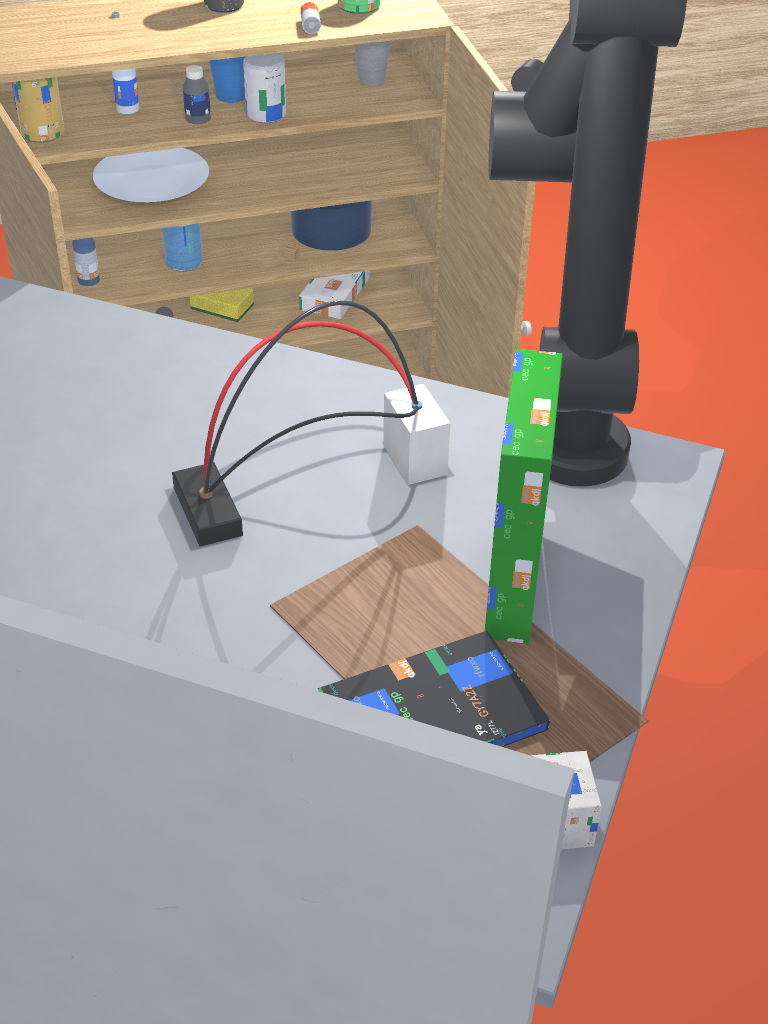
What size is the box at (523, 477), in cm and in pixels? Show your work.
Physical size ≈ 33.1 cm
Endpoints: (503, 640), (539, 351)
Size in pixels = √((539 - 503)² + (640 - 351)²) = 291 px
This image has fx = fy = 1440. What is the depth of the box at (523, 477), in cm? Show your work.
Distance = focal length × physical size / size in pixels = 1440 × 33.1 / 291 = 163.8 cm
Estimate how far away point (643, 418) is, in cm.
307.1
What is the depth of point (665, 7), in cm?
152.8
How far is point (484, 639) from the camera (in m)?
1.63
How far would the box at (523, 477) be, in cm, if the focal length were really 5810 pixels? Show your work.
Distance = focal length × physical size / size in pixels = 5810 × 33.1 / 291 = 660.9 cm
